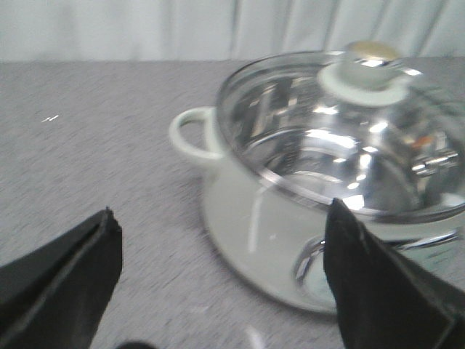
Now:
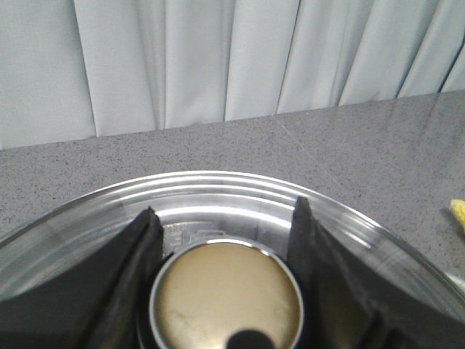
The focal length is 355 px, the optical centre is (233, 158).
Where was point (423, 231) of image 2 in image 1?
out of view
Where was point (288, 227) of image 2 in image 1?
hidden
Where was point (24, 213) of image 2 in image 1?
[194, 97]
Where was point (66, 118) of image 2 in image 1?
[213, 44]
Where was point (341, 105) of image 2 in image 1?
[417, 56]
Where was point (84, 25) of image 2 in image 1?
out of view
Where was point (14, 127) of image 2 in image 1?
[181, 47]
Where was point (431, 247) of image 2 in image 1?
out of view
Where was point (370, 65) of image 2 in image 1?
[447, 22]
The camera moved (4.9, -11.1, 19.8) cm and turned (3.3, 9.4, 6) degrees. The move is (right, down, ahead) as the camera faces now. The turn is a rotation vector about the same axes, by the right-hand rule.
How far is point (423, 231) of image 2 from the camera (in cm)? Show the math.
In image 1: out of view, so can't triangulate
Estimated depth ≈ 40.1 cm
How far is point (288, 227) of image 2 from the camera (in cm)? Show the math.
In image 1: hidden, so can't triangulate
Estimated depth ≈ 20.7 cm
